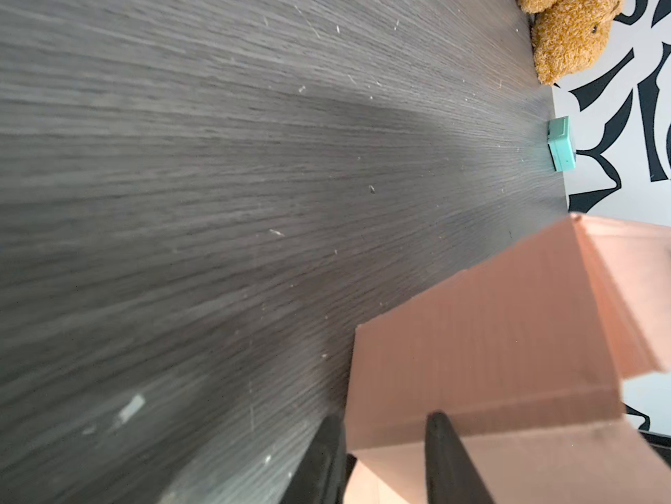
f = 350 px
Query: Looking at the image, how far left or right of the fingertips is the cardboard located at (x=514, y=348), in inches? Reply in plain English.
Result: I need to move sideways to line up with the cardboard located at (x=514, y=348), and the move is 1.4 inches right.
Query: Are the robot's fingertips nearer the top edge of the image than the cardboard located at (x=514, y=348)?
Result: No.
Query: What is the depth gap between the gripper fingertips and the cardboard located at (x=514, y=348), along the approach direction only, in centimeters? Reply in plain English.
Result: The fingertips would draw even with the cardboard located at (x=514, y=348) after a forward move of 1.0 centimeters.
